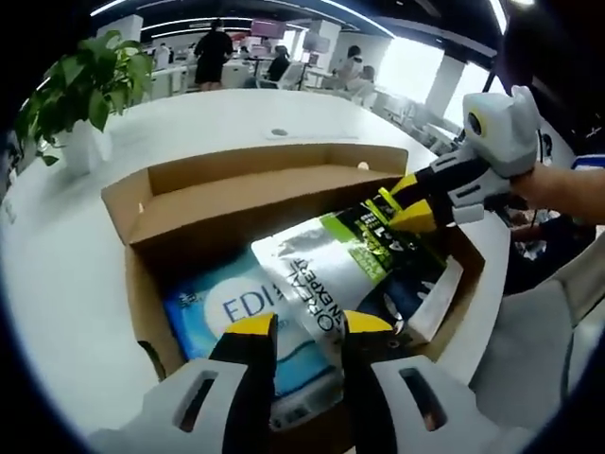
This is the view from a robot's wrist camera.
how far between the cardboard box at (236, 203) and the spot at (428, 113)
about 4.314 metres

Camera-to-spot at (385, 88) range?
about 4.058 metres

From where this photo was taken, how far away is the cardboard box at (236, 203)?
about 0.143 metres

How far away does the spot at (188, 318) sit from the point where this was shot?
about 0.116 metres

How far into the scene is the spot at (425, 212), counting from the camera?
about 0.159 metres

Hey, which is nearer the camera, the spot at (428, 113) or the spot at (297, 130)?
the spot at (297, 130)

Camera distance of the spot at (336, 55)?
about 4.122 metres

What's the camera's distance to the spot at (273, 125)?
about 0.466 metres

